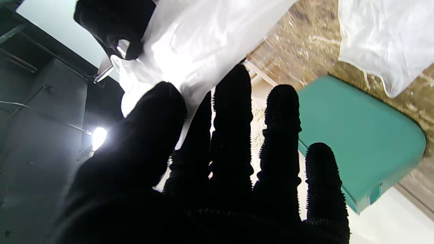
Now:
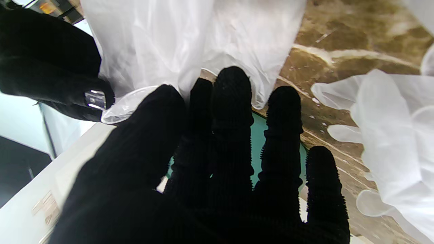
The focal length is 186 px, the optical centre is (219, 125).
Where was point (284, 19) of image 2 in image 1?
out of view
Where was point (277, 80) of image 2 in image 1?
[417, 76]
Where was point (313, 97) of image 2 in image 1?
out of view
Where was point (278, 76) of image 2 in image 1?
[420, 73]
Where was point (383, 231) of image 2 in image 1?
out of view
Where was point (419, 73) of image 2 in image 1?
out of view
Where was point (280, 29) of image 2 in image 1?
out of view
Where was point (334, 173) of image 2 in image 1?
on the gripper
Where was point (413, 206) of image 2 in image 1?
out of view
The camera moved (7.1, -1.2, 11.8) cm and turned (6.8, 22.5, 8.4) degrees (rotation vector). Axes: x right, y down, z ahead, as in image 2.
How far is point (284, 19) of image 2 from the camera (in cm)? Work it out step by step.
Same point in image 1: out of view, so can't triangulate
Depth by eye ≈ 12.2 cm
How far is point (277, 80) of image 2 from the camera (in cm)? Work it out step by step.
Same point in image 1: (417, 76)
Lens distortion: too large to triangulate
Depth by eye ≈ 17.8 cm
